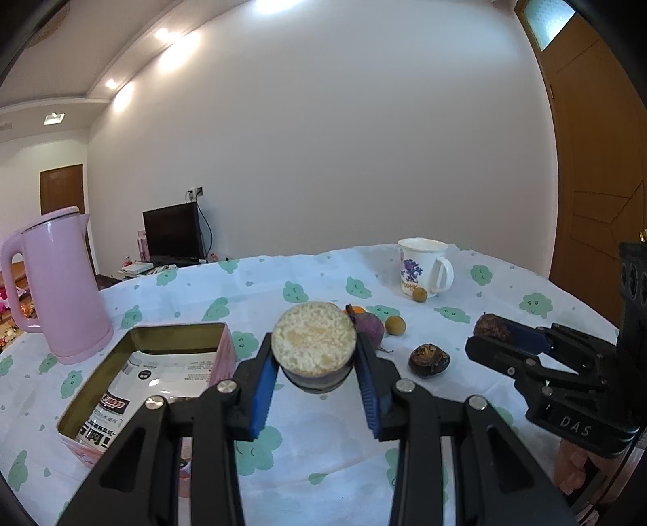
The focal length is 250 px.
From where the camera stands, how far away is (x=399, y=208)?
4.215ft

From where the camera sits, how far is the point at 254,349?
0.993 ft

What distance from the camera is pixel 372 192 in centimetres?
131.0

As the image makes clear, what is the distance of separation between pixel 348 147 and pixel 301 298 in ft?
3.774

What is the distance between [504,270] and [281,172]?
1.366 m

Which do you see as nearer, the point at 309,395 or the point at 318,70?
the point at 309,395

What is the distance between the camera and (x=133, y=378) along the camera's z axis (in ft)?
0.729

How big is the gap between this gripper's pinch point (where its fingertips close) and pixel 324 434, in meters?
0.110

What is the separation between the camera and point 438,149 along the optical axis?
1.105m

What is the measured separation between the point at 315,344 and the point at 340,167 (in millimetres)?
1395

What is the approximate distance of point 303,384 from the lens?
0.324 ft

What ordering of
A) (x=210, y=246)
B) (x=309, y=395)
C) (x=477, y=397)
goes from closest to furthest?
1. (x=477, y=397)
2. (x=309, y=395)
3. (x=210, y=246)

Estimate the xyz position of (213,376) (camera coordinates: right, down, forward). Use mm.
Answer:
(-90, 87, 191)

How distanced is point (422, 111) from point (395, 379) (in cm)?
147.1

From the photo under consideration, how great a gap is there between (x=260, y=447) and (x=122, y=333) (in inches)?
12.93

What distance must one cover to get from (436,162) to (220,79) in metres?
1.669

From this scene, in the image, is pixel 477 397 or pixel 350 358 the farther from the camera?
pixel 350 358

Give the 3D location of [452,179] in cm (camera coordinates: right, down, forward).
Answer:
(73.8, -52.8, 113.0)

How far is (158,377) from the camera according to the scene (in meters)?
0.234

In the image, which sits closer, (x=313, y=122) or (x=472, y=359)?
(x=472, y=359)

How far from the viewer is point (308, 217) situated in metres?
1.483

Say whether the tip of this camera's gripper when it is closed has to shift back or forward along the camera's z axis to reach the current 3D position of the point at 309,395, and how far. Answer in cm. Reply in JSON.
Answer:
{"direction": "forward", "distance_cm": 9.4}

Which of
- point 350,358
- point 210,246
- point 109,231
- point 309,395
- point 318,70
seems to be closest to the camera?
point 350,358

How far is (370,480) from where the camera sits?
0.131 m

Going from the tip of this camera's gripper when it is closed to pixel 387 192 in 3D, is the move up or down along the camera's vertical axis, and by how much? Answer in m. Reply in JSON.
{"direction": "up", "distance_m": 0.501}

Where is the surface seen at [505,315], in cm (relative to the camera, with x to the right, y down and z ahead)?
(31.9, 6.6, 32.6)

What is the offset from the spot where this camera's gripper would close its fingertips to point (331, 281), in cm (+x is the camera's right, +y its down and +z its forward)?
(3.0, -2.6, 35.3)
